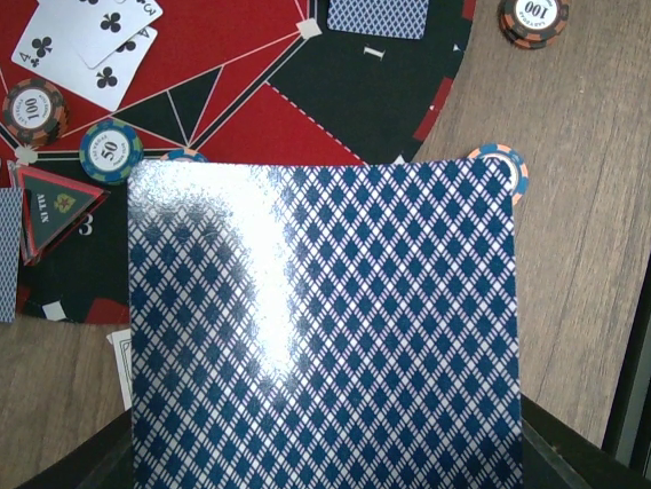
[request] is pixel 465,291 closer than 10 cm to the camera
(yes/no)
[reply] yes
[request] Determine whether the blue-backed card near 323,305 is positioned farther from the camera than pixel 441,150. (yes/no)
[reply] no
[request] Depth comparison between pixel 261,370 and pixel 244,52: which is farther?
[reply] pixel 244,52
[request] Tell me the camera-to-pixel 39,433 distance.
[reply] 28.9 cm
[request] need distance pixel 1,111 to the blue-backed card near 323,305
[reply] 33.4 cm
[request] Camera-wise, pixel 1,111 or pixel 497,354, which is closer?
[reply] pixel 497,354
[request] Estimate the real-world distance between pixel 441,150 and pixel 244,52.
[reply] 14.3 cm
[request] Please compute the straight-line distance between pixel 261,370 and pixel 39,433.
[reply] 30.0 cm
